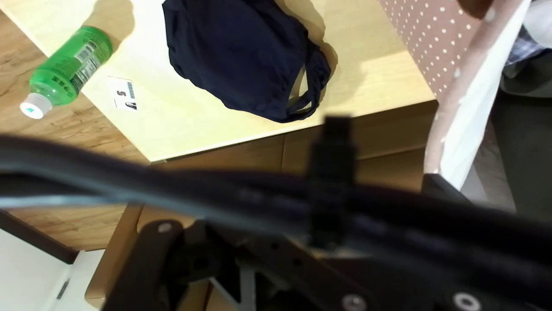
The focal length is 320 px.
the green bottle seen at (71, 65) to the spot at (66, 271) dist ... 263.4 cm.
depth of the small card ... 70.1 cm.
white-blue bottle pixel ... Not in frame.
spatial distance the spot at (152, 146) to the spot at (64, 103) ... 30.9 cm.
